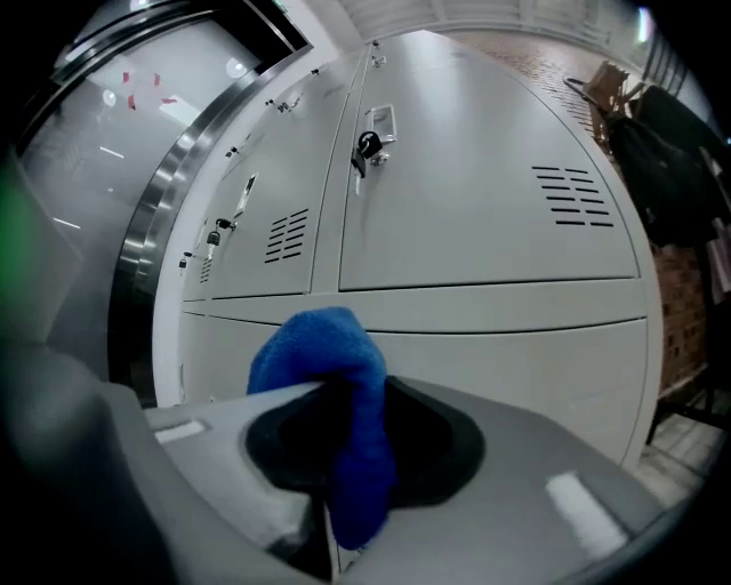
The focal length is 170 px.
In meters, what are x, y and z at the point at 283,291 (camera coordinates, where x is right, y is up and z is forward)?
(-0.087, -0.001, 0.171)

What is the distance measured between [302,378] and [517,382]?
0.128 metres

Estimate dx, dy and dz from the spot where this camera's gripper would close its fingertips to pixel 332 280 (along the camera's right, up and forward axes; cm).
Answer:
(-2.3, 6.2, 4.1)

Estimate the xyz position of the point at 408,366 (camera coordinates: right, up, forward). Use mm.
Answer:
(28, -51, 109)

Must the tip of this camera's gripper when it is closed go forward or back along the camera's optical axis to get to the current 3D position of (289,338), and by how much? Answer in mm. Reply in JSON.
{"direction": "back", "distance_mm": 22}

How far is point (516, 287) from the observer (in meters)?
0.090

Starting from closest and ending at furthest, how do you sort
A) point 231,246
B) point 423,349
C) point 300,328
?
point 300,328 → point 423,349 → point 231,246

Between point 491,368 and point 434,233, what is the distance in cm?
9.9

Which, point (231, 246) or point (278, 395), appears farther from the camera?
point (231, 246)

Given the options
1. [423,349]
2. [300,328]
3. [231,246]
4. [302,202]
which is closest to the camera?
[300,328]

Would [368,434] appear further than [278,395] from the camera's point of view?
Yes

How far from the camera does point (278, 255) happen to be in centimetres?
18.8

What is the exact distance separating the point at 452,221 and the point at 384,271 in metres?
0.064

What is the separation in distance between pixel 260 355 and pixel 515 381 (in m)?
0.154

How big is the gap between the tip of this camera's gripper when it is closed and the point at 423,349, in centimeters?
4.6

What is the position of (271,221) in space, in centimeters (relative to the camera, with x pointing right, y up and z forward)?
(-13.3, 9.7, 21.2)

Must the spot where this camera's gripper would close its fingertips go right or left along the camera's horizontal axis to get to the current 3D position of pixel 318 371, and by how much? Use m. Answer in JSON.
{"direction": "left", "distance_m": 0.018}

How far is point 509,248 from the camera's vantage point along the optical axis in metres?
0.095

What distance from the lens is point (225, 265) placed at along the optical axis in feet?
0.825

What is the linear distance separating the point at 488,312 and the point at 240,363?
269 millimetres

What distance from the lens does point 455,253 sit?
110 millimetres

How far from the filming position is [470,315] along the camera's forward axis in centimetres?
9.9

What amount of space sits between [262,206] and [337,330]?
26.3 centimetres

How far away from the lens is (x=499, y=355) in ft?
0.286

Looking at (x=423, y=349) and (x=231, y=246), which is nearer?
(x=423, y=349)

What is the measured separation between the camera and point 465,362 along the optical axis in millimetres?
95

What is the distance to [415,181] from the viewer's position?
133 millimetres
